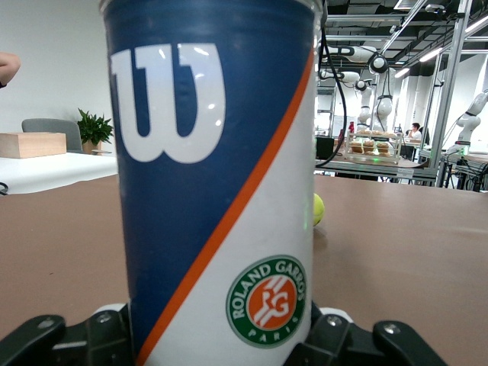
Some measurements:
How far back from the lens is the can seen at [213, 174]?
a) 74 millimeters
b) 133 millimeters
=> a
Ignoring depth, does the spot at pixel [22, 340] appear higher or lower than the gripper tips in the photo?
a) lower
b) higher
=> a
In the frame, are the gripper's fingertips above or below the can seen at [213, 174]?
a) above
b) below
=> b
